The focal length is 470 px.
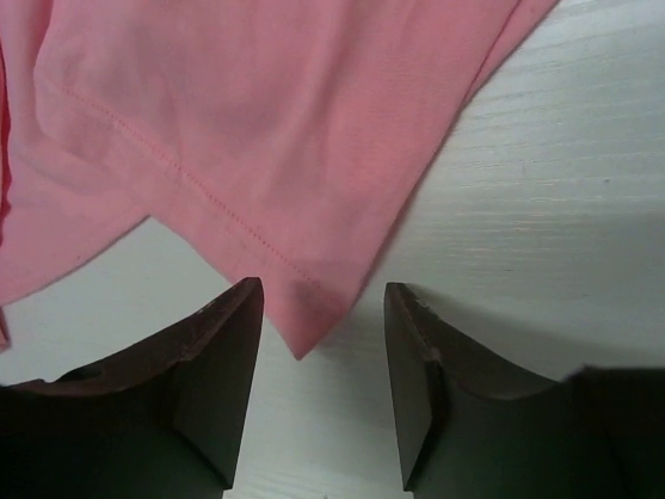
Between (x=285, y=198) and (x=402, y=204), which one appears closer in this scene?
(x=402, y=204)

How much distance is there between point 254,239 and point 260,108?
4.7cm

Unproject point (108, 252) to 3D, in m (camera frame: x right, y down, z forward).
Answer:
(-0.104, 0.001, 0.218)

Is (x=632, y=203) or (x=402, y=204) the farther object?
(x=402, y=204)

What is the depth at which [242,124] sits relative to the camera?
0.536ft

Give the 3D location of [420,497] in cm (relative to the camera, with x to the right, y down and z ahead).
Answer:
(1.8, 5.0, 9.4)

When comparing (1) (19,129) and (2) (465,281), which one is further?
(1) (19,129)

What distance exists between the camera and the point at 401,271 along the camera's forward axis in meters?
0.15

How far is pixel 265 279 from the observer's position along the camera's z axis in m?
0.17

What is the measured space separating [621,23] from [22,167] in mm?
260

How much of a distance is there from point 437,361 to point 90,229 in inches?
7.59

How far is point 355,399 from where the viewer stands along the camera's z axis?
0.17 meters

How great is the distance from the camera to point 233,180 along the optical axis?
0.563 feet

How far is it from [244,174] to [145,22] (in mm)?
70

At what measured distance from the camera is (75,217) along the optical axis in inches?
8.83

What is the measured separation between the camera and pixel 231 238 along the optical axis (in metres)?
0.18

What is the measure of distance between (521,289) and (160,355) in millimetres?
96

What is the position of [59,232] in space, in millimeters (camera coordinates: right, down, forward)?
(-136, -9, 233)

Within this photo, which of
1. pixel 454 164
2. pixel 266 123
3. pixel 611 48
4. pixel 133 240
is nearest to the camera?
pixel 611 48

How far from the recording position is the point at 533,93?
0.12 meters

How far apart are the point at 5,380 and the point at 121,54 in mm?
236

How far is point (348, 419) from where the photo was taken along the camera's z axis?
172 millimetres

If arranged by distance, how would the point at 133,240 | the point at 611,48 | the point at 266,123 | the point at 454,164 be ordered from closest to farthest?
the point at 611,48
the point at 454,164
the point at 266,123
the point at 133,240
